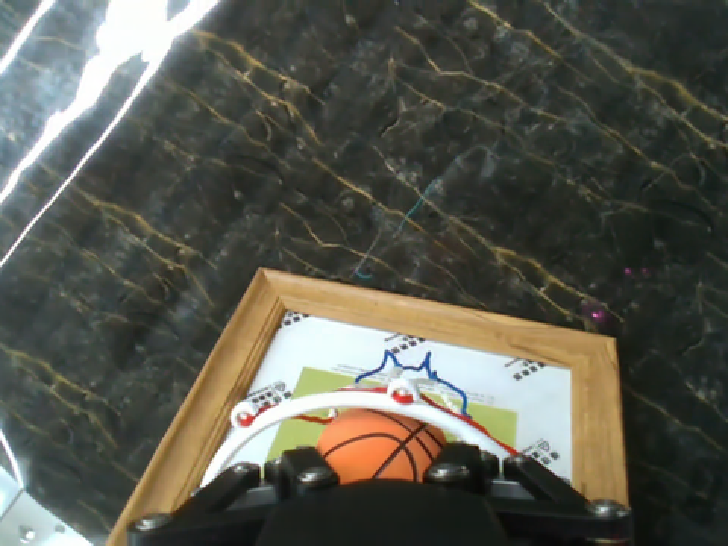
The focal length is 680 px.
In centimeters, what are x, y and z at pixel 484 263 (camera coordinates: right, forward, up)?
(8.5, 48.1, 0.7)

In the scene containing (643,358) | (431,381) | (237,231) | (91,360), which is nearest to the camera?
(431,381)

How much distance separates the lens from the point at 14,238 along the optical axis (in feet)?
1.776

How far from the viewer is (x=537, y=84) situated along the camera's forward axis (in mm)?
452

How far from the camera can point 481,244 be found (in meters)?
0.479

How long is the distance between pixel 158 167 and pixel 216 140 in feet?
0.161

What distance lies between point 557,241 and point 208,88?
0.268 m

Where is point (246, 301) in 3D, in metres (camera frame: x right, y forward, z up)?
(-0.081, 0.474, -0.019)

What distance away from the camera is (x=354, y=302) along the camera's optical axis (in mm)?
480

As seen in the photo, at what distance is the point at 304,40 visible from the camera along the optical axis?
47.4cm

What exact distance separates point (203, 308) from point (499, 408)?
23.5 cm

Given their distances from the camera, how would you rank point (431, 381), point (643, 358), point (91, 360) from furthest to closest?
point (91, 360), point (643, 358), point (431, 381)

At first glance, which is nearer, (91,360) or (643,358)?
(643,358)

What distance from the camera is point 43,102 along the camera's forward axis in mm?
516

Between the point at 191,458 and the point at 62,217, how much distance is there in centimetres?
24.0

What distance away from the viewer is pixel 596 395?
434 millimetres

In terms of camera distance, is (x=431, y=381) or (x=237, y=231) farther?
(x=237, y=231)

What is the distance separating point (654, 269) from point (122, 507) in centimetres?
45.0

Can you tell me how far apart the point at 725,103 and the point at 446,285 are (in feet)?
0.713

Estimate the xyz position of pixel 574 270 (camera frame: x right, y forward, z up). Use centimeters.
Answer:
(14.6, 47.1, 0.2)

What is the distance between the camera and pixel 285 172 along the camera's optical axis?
0.494 meters

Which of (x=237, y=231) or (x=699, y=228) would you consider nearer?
(x=699, y=228)

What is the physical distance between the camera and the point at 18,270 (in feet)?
1.790
